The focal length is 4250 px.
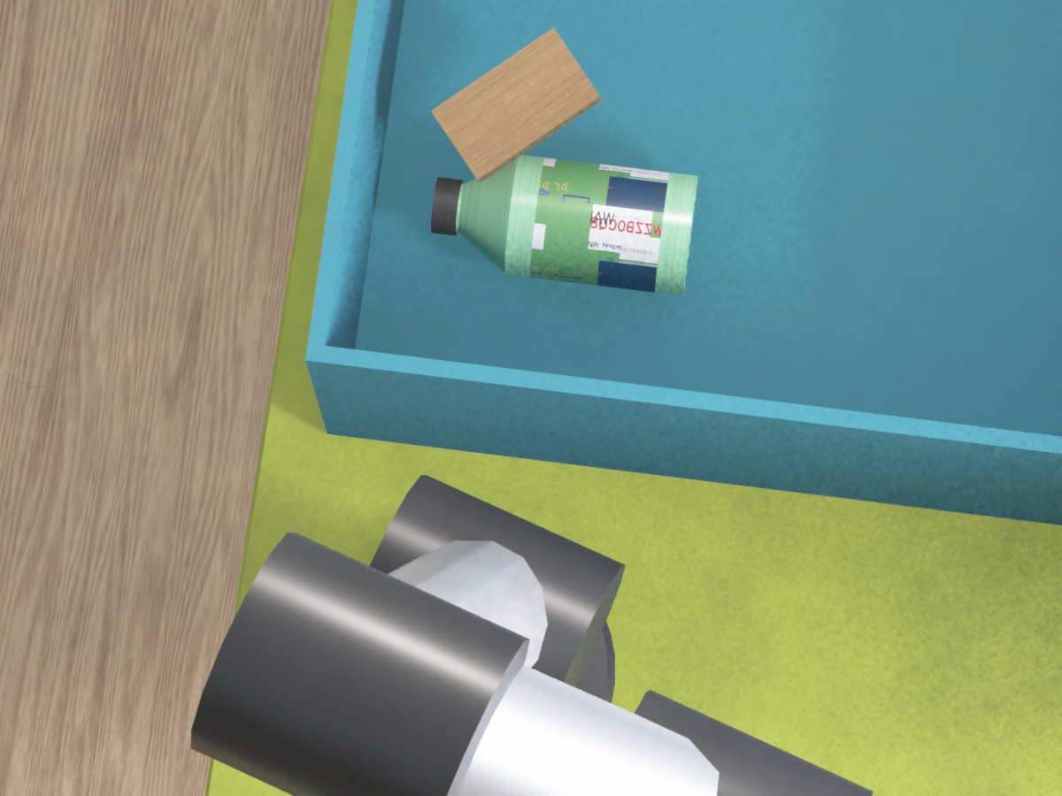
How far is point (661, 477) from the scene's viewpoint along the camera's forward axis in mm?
2256

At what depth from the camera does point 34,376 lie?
9.676 ft

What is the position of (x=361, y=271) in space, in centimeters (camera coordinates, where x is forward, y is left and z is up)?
(225.2, 9.0, 6.7)

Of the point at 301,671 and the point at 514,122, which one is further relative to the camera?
the point at 514,122

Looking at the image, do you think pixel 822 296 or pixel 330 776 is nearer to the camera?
pixel 330 776

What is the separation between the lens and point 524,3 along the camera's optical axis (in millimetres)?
2312

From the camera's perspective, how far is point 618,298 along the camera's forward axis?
2275 millimetres

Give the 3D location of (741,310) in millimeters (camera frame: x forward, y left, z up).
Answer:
(2272, -112, 47)

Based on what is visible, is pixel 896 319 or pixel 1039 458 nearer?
pixel 1039 458

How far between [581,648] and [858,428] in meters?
0.190

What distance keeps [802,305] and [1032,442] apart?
0.226 metres

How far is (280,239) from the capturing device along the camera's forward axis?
116.86 inches

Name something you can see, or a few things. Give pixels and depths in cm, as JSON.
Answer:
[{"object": "bottle", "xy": [575, 222], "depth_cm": 221.9}]

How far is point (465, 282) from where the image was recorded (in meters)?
2.278

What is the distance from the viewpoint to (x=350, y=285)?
2195mm

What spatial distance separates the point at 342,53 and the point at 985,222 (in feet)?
1.180

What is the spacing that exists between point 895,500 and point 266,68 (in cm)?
89.4

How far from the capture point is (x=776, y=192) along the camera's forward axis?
228.6 cm
